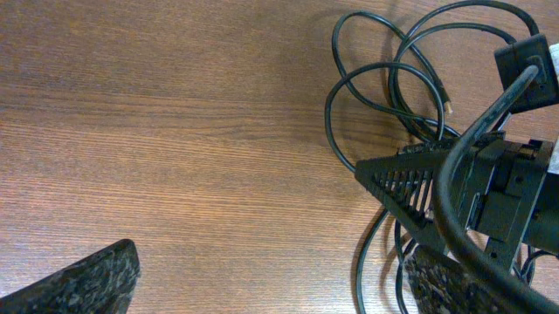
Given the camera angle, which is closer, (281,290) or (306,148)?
(281,290)

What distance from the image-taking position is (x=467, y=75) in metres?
0.339

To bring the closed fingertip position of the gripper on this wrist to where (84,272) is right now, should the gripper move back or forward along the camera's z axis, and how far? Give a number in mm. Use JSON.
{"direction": "back", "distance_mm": 27}

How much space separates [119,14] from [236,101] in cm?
14.2

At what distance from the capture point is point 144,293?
23.7cm

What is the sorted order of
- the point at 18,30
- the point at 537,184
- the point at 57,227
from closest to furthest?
the point at 537,184 → the point at 57,227 → the point at 18,30

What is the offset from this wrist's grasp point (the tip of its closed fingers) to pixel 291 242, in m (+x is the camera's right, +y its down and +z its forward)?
(0.011, 0.046, 0.172)

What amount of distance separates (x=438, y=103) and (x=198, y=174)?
264 mm

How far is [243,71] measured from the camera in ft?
0.943

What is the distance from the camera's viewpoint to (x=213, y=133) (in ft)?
0.889

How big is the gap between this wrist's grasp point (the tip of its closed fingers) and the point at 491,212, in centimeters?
12.9

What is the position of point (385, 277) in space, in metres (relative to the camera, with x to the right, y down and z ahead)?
(0.104, 0.118, 0.278)

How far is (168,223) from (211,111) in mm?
111

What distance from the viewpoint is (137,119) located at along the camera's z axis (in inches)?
10.25

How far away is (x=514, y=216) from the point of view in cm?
14.5

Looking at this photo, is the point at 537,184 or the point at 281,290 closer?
the point at 537,184

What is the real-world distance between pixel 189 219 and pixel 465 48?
1.231 feet

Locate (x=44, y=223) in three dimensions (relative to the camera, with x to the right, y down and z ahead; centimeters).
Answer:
(-19.5, 5.5, 23.3)

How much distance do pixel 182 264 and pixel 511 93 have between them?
0.261 m

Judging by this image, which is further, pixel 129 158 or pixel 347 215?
pixel 347 215

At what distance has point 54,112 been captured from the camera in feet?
0.815

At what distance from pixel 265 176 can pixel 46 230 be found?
0.617ft

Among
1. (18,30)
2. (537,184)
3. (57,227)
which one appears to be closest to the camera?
(537,184)

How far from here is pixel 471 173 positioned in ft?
0.486

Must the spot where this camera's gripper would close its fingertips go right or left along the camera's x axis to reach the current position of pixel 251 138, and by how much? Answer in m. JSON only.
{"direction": "left", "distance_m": 0.027}

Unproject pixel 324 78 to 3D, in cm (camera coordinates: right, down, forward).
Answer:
(4.7, -8.5, 30.3)

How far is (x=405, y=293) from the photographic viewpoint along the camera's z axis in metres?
0.278
